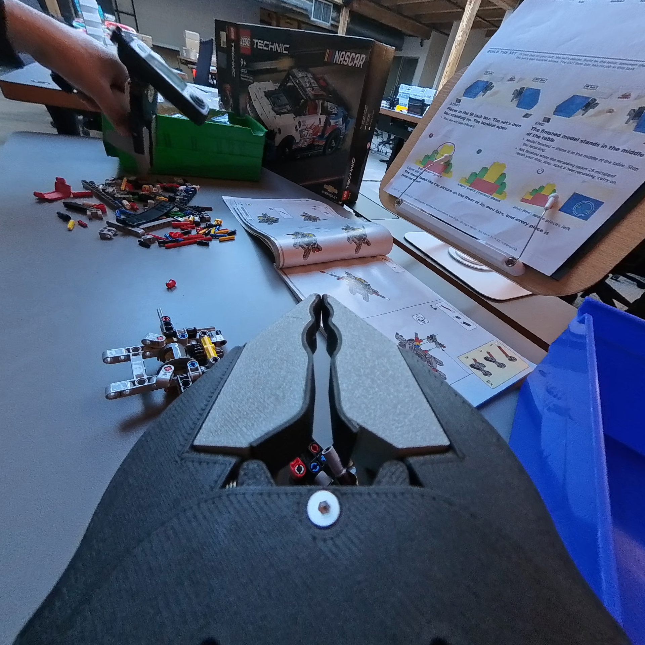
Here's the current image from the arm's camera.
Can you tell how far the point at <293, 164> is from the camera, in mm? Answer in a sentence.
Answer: Measured from the camera, the point at <293, 164> is 657 millimetres away.
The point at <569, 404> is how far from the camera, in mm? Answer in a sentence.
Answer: In this image, the depth of the point at <569, 404> is roughly 157 millimetres.
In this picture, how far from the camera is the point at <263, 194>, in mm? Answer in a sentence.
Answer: The distance between the lens and the point at <263, 194> is 570 millimetres.
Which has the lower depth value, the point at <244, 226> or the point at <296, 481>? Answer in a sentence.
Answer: In the depth comparison of the point at <244, 226> and the point at <296, 481>, the closer one is the point at <296, 481>.
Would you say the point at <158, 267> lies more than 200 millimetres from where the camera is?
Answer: Yes.
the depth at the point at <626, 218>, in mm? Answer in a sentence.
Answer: The image puts the point at <626, 218> at a depth of 288 millimetres.
